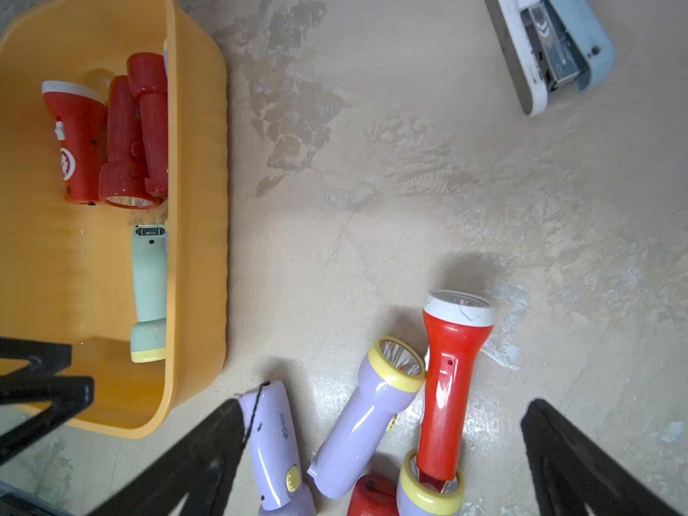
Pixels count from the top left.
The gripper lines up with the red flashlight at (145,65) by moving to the left.
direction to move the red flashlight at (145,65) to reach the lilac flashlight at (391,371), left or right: right
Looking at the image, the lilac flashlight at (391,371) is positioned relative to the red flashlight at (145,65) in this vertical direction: down.
